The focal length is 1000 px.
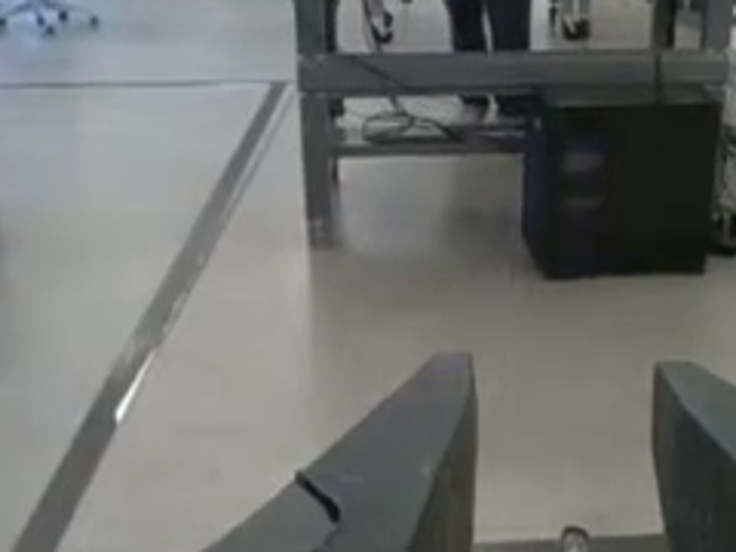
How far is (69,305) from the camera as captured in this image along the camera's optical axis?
265.2cm

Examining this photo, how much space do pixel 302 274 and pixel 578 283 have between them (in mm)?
738

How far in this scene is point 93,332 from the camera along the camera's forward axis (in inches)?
98.66

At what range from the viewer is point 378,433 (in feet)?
0.282

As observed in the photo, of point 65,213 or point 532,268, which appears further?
point 65,213

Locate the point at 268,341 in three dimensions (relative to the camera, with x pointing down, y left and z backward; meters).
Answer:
(0.153, 0.229, -2.404)

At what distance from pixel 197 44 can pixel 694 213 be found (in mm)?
2858

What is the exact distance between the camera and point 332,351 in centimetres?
233.4

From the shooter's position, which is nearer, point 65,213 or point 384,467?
point 384,467

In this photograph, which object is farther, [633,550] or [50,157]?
[50,157]

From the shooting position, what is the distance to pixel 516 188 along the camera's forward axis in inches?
123.10

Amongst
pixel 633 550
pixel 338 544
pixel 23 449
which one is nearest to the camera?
pixel 338 544

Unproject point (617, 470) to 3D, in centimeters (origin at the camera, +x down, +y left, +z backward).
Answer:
(36.7, -47.4, -185.6)

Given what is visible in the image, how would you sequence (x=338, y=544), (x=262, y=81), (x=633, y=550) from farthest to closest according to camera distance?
(x=262, y=81) > (x=633, y=550) > (x=338, y=544)

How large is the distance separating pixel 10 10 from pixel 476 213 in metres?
3.287

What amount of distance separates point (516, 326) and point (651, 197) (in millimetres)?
544

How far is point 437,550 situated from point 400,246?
2734 mm

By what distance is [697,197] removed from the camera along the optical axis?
2.548 m

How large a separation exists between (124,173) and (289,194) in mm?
649

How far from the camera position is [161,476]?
6.476 ft

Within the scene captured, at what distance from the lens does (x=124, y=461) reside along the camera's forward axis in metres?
2.026

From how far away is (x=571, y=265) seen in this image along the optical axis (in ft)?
8.654

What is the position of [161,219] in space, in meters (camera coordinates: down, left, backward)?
(-0.177, 0.622, -3.110)
